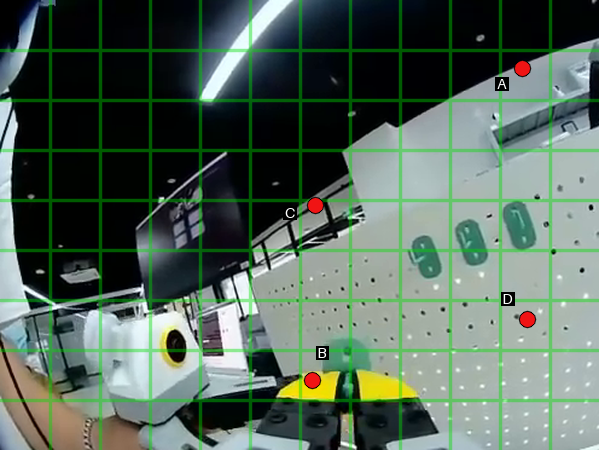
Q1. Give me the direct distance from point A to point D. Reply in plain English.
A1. approx 308.4cm

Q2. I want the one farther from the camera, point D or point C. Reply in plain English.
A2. Point C, I'd say.

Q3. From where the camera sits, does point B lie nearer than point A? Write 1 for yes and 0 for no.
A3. 1

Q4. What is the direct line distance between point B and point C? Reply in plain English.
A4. Around 430.1cm, point to point.

